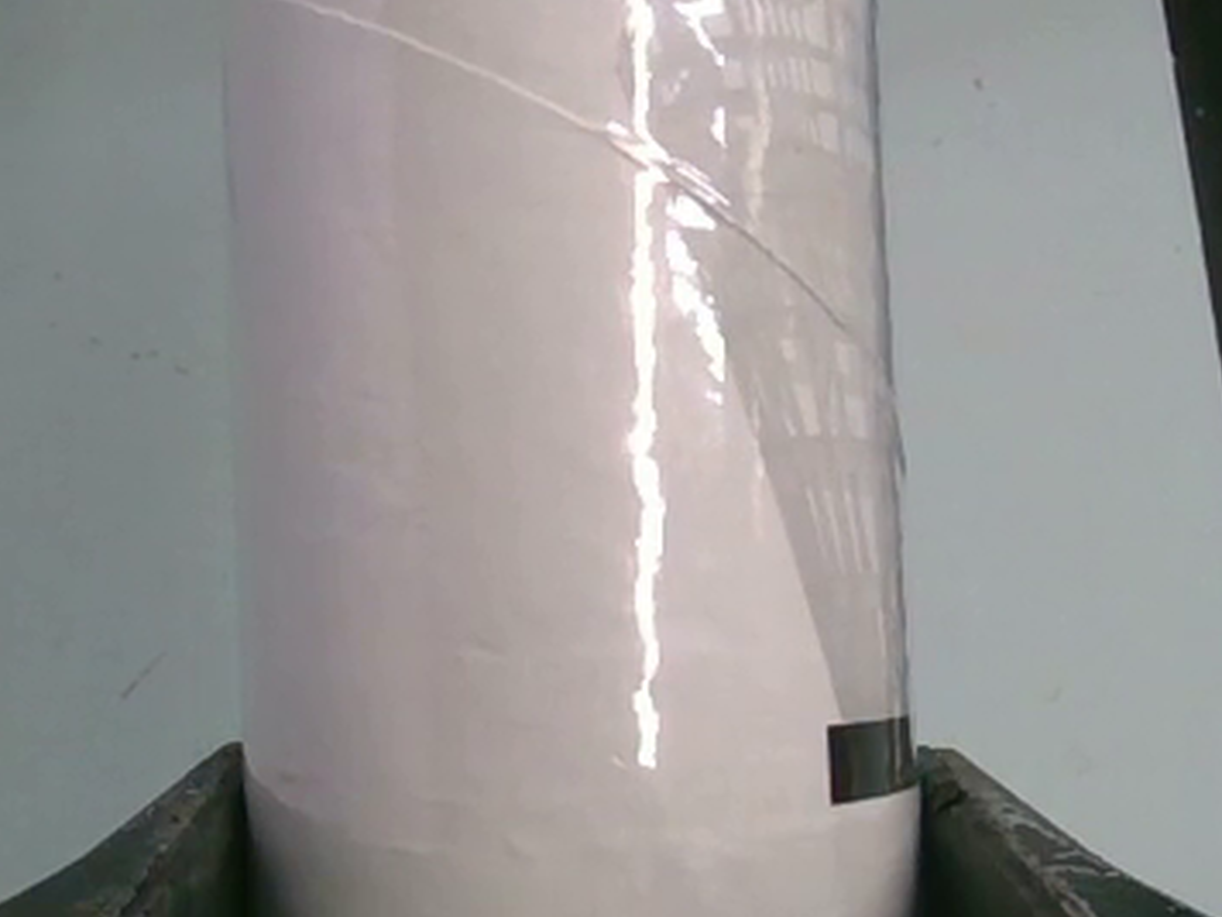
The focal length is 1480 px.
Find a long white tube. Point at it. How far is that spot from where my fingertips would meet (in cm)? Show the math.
Where the fingertips would meet: at (599, 783), depth: about 14.9 cm
Long white tube: at (561, 358), depth: about 10.8 cm
Forward = object depth - fingertip depth = 10.8 - 14.9 = -4.1 cm
Right of the fingertips: about -0.2 cm
Down from the fingertips: about -3.6 cm
Distance = sqrt(forward^2 + right^2 + down^2) = sqrt((-4.1)^2 + (-0.2)^2 + (-3.6)^2) = 5.5 cm
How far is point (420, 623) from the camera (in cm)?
10.9
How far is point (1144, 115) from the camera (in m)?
0.417
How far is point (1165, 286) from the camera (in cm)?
39.1
